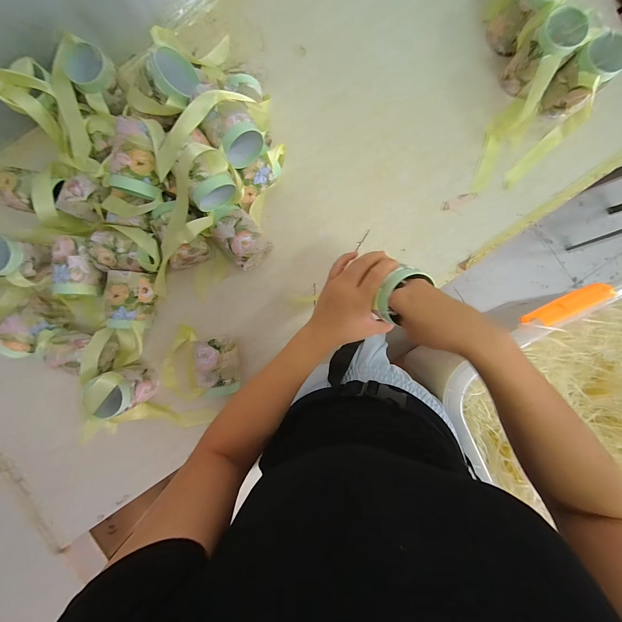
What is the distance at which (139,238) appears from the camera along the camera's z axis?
452mm

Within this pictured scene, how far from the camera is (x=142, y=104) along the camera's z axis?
409 millimetres

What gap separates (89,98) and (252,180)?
294 mm

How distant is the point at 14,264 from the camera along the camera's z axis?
1.489 ft

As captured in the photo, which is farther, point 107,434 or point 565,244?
point 565,244

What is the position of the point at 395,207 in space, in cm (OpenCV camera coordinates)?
(16.2, -19.8, 52.9)

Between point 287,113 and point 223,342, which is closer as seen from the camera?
point 223,342

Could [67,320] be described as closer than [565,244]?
Yes

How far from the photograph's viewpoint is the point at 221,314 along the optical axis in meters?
0.520

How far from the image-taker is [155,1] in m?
0.473

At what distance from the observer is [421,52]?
1.688 ft

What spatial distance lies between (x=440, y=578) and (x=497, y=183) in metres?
0.600

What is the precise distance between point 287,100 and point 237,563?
0.693 m

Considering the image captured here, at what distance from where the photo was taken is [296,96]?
0.534m

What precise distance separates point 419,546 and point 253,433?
205 millimetres

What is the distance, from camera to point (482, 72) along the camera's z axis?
519 millimetres

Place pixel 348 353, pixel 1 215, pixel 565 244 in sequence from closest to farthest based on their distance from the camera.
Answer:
1. pixel 348 353
2. pixel 1 215
3. pixel 565 244

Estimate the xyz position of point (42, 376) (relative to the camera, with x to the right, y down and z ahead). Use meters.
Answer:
(-0.508, 0.125, 0.525)

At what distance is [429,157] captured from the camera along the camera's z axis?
1.733 ft

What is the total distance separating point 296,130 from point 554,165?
49.6 cm

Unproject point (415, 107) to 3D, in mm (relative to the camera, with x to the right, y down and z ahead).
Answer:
(196, -382, 520)

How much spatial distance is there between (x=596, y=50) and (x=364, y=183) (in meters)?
0.399

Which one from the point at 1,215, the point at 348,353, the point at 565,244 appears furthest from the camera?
the point at 565,244
